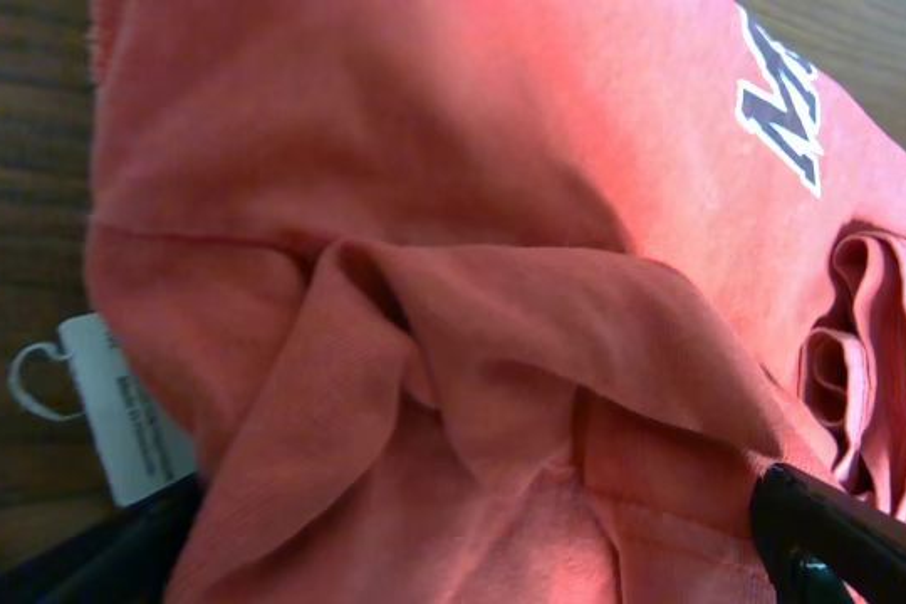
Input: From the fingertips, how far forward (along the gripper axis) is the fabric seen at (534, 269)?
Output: about 2.4cm
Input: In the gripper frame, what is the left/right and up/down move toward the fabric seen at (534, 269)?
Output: 0.9cm to the right / 3.3cm up
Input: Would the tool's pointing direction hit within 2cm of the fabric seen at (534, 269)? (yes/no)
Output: no
